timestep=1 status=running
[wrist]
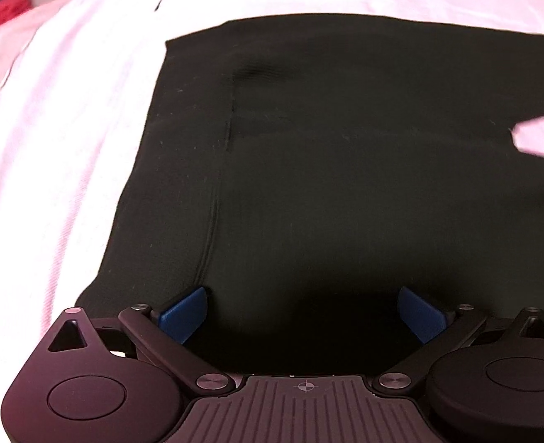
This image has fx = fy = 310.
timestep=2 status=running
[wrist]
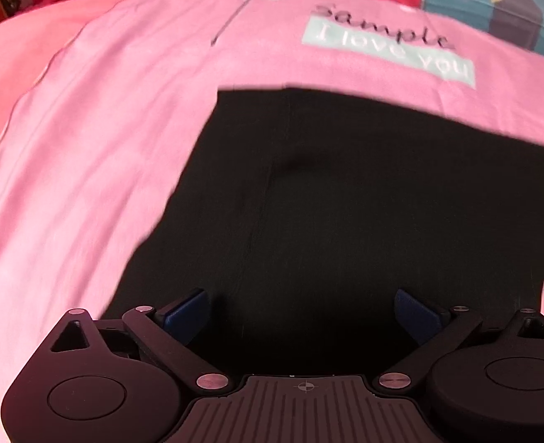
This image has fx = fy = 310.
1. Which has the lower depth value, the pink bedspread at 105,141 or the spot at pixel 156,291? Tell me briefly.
The spot at pixel 156,291 is closest.
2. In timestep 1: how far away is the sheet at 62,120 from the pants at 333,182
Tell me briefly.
I get 25 cm.
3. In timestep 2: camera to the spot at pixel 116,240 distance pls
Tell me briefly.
About 20 cm.
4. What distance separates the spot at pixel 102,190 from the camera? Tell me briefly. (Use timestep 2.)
Depth: 22 cm.
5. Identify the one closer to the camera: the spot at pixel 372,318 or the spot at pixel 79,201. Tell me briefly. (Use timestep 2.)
Should be the spot at pixel 372,318.
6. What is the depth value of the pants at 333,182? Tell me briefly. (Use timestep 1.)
I'd say 18 cm.
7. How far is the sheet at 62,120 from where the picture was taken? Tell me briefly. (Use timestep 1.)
Roughly 24 cm.
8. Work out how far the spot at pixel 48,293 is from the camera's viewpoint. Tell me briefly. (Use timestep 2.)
That's 18 cm.
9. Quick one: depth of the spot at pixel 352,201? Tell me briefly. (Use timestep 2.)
It's 20 cm away.
